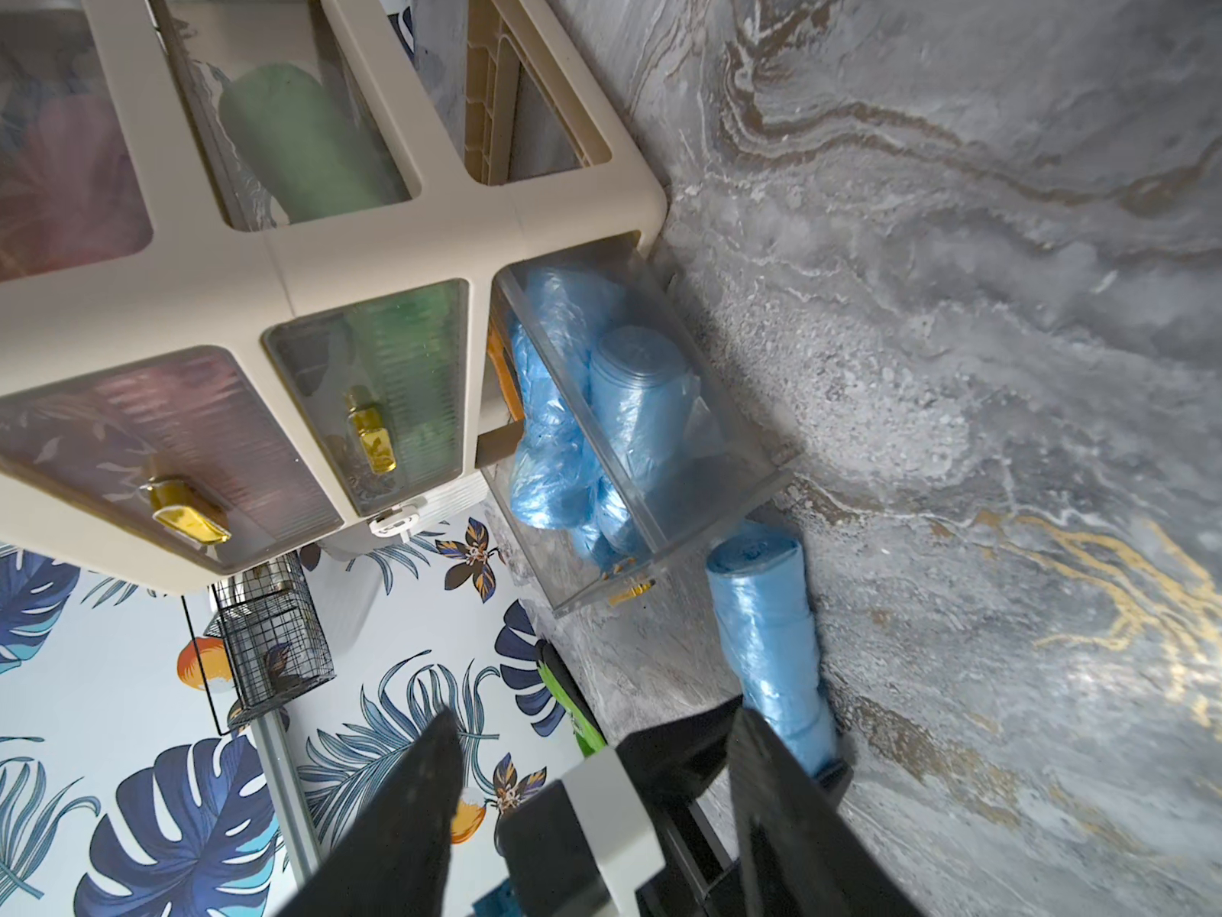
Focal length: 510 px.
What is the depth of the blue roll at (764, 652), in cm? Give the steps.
True size ~ 3.7 cm
Edge pixels: (727, 659), (817, 643)
Apparent size = sqrt((817 - 727)**2 + (659 - 643)**2) = 91 px
Depth = focal length * true size / apparent size = 510 * 3.7 / 91 = 20.7 cm
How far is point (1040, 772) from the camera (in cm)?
15.3
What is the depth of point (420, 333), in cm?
19.6
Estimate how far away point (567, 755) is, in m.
0.829
